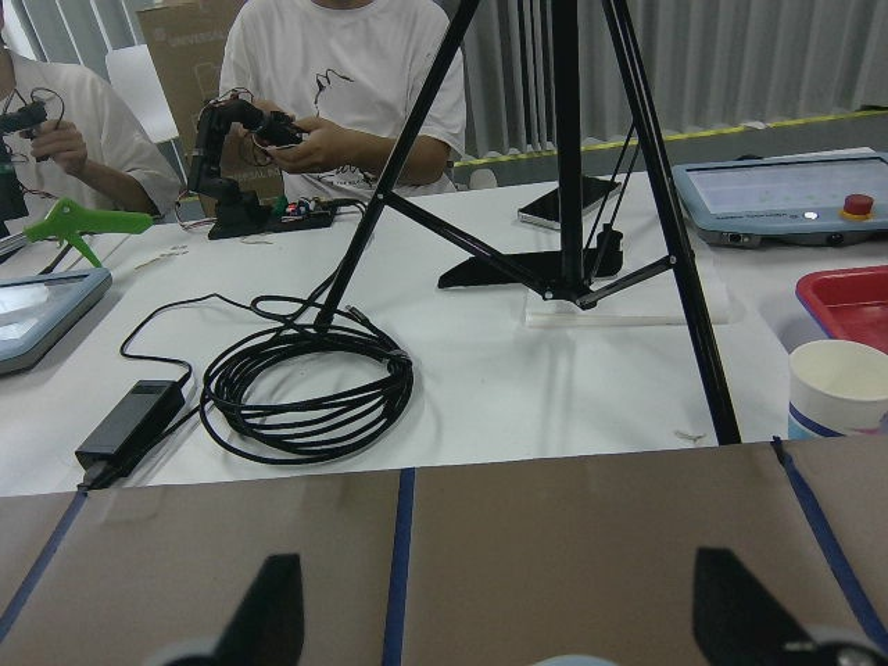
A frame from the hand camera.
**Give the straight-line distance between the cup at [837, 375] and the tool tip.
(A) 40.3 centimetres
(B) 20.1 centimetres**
(A) 40.3 centimetres

